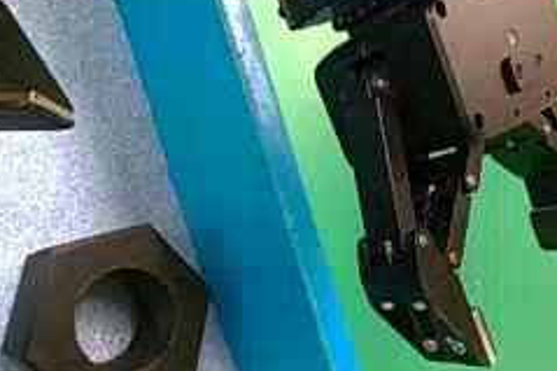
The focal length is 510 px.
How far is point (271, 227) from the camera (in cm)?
26.9
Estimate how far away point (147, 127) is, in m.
0.309
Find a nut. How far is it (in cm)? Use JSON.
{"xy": [45, 306], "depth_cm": 23.4}
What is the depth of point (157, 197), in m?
0.309
